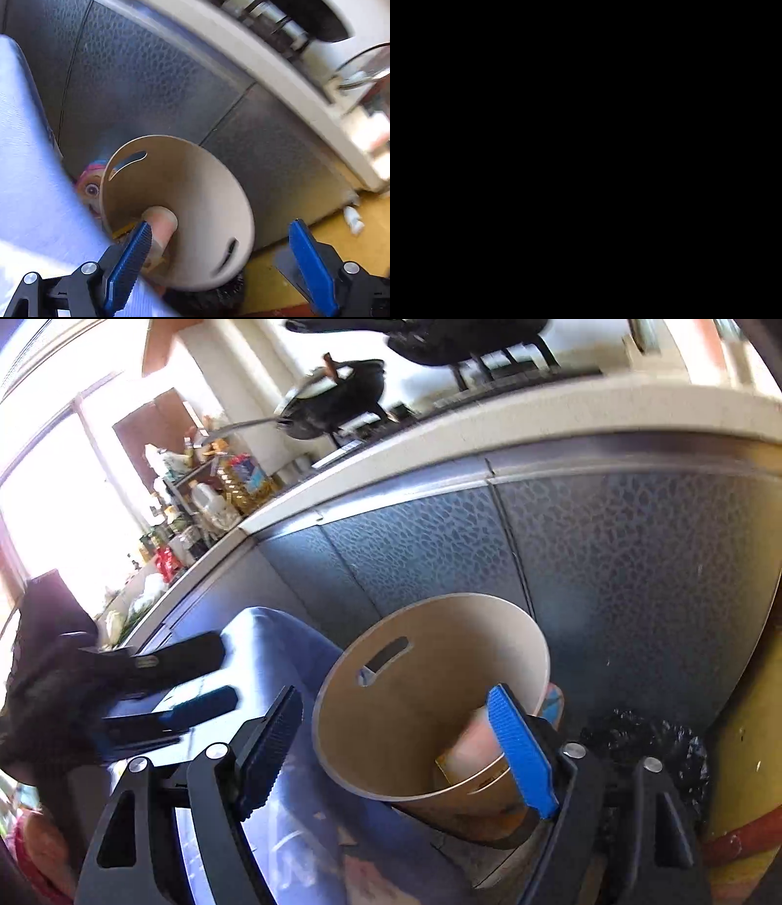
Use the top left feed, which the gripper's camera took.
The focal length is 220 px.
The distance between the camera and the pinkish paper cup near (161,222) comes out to 0.371 meters.
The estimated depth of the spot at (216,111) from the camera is 0.422 meters.
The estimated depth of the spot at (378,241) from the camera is 0.348 meters.
